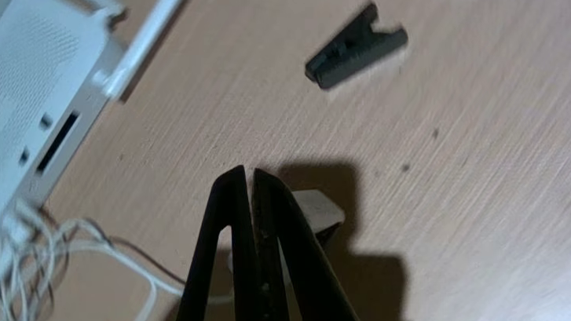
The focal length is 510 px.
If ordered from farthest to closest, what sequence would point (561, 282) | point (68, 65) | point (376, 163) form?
point (68, 65) → point (376, 163) → point (561, 282)

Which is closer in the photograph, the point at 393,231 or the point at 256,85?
the point at 393,231

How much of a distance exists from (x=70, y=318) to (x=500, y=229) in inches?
12.16

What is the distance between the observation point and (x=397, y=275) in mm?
312

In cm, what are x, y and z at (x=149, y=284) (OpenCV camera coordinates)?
(-10.0, 9.2, 36.2)

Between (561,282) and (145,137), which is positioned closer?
(561,282)

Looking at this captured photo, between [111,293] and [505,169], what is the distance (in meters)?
0.279

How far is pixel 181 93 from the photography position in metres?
0.404

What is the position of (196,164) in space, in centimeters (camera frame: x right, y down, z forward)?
(-6.7, 0.3, 38.0)

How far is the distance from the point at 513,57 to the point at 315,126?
12.2cm

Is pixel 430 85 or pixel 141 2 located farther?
pixel 141 2

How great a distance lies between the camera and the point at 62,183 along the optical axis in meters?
0.417

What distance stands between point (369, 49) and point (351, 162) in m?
0.073

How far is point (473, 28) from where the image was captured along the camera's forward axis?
0.343 metres

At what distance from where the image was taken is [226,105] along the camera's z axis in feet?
1.269

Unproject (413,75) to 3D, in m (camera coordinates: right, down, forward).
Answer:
(0.079, -0.053, 0.347)

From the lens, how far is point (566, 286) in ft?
0.936

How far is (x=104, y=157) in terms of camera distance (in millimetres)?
411

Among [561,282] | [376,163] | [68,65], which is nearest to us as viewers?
[561,282]

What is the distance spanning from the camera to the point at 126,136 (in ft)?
1.344

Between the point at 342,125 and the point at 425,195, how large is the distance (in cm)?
7.0

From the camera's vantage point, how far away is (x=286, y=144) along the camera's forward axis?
0.361 meters

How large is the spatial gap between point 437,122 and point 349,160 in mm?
57
